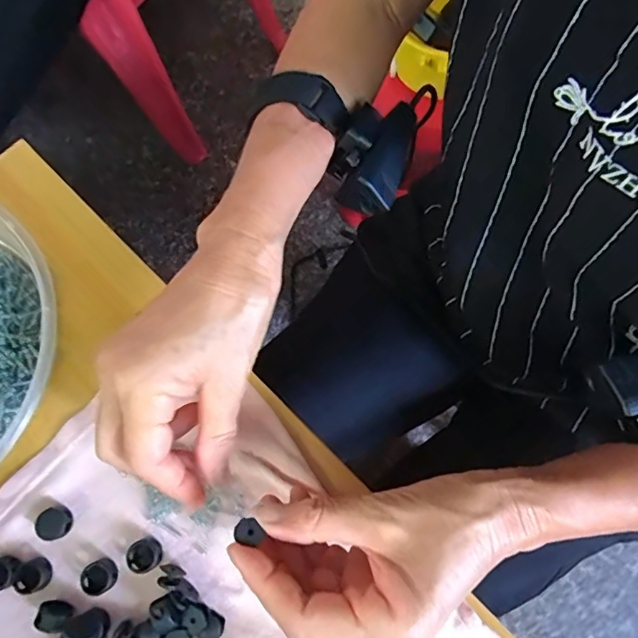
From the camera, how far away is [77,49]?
93.6 cm

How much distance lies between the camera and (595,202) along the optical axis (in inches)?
9.31

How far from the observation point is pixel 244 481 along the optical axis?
0.296 m

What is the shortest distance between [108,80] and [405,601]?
1.109 metres

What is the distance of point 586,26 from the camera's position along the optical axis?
19.7cm

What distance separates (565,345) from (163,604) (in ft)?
0.942

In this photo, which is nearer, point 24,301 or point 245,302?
point 245,302

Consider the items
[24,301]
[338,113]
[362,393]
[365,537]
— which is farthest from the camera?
[362,393]

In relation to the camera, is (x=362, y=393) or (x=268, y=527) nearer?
(x=268, y=527)

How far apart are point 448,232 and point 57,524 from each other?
0.289m

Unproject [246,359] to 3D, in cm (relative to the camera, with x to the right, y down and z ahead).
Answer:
(-3.5, 2.0, 24.9)

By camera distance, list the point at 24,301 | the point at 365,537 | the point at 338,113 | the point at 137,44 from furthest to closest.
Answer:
the point at 137,44 > the point at 24,301 > the point at 338,113 > the point at 365,537

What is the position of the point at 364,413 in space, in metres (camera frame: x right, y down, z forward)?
(0.040, 0.080, 0.431)

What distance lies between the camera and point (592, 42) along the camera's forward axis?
0.198 meters

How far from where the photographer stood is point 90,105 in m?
1.039

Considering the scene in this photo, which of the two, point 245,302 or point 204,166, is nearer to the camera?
point 245,302

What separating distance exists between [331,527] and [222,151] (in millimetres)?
850

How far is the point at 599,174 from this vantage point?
0.223 m

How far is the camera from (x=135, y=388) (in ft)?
0.749

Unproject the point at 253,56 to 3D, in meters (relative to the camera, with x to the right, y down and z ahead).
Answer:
(-0.128, -0.523, 1.015)

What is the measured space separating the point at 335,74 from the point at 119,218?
2.346 feet

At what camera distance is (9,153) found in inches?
14.63

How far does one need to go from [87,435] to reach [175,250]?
0.625 metres
